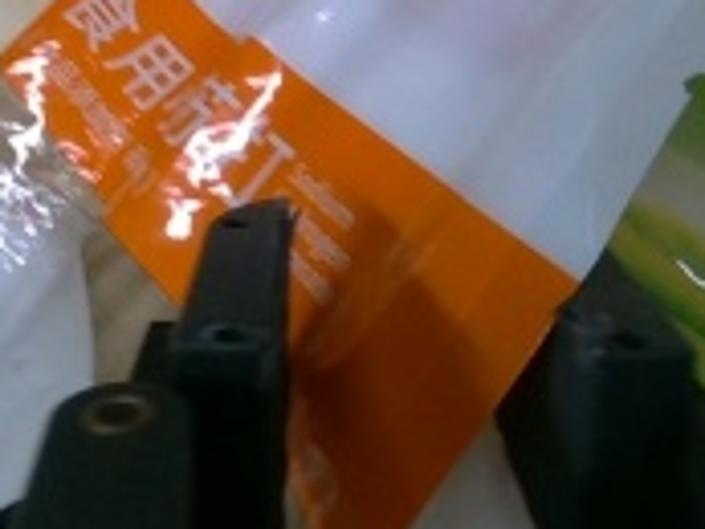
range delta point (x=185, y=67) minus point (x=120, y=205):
1.1 inches
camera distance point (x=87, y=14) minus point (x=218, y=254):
2.9 inches
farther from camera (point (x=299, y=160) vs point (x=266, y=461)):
point (x=299, y=160)
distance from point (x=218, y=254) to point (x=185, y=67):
3.1 inches
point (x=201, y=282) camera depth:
3.2 inches
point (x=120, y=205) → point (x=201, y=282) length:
2.1 inches
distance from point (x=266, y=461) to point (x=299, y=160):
2.2 inches
